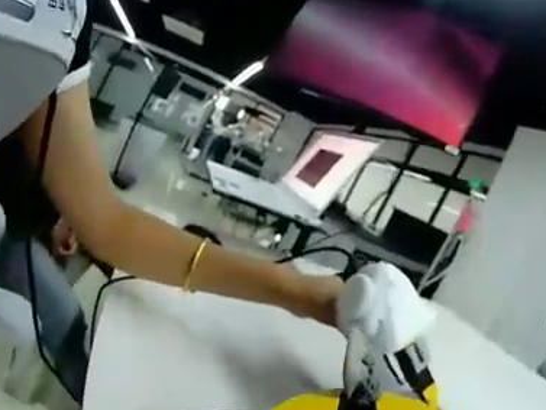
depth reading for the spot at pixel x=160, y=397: 21 cm.
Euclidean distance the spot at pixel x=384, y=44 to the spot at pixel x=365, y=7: 15 cm.
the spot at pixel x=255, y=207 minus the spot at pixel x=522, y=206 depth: -143 cm.
